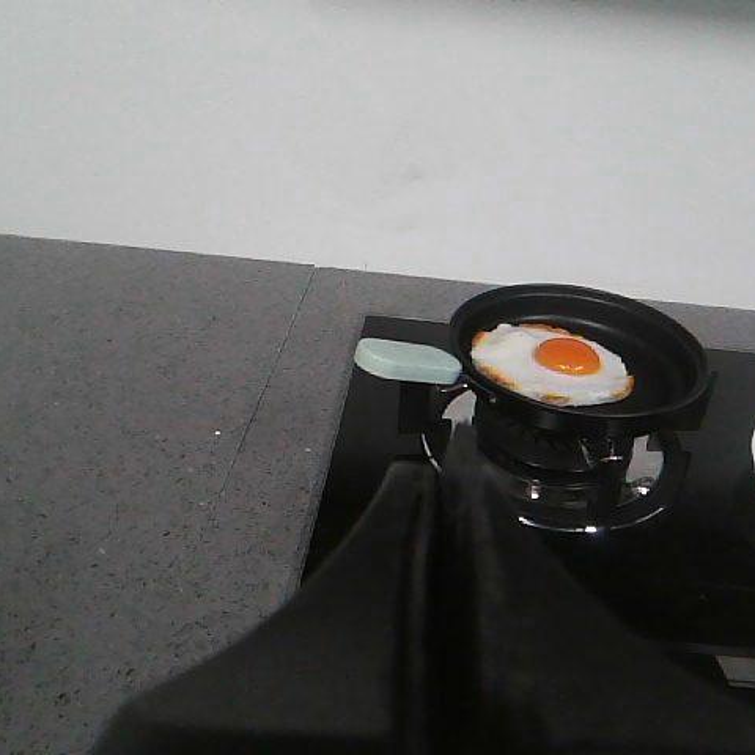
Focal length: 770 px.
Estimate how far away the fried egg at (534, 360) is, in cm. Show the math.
Real span: about 10.5 cm
Edges: (473, 345), (633, 385)
Span in the image = sqrt((633 - 473)^2 + (385 - 345)^2) = 165 px
Depth = focal length * real span / span in the image = 770 * 10.5 / 165 = 49.0 cm
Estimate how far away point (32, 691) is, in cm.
34.8
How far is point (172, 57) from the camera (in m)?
0.670
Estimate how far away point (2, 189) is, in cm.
73.3
